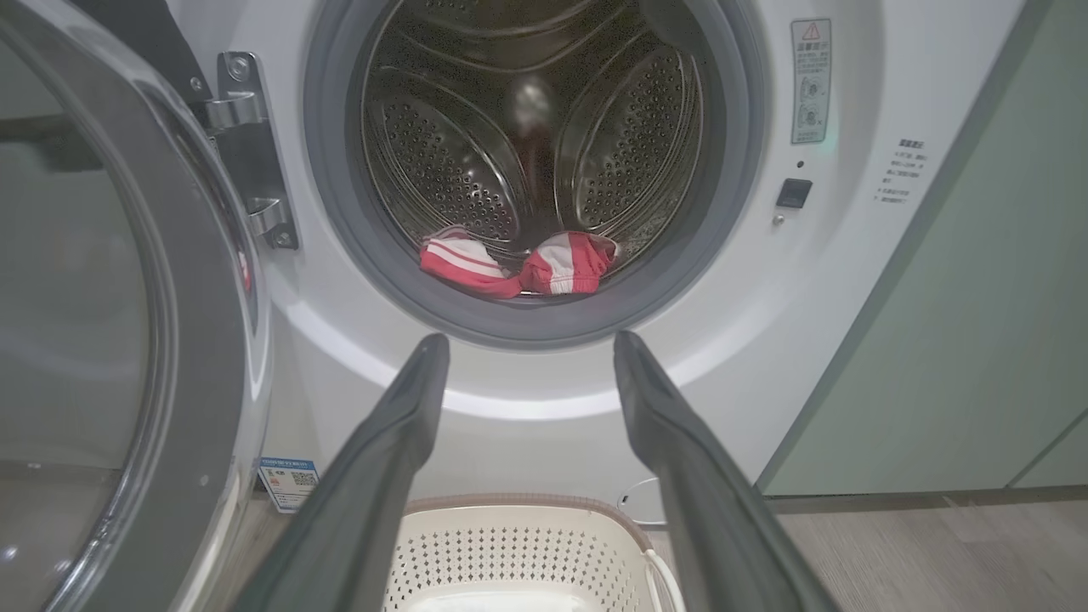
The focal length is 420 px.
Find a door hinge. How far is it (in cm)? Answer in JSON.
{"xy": [246, 152], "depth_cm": 30.0}
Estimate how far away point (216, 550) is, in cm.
21.6
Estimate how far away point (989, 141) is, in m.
0.312
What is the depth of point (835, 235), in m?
0.337
